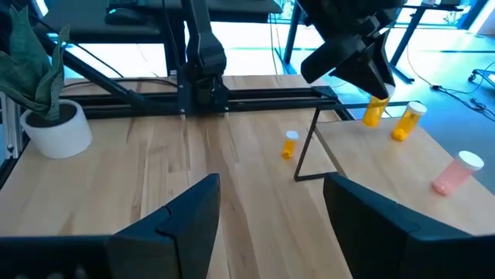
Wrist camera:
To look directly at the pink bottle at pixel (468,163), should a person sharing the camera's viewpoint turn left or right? Right.
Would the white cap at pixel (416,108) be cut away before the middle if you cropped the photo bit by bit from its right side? Yes.
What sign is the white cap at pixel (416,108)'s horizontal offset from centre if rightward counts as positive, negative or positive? Positive.
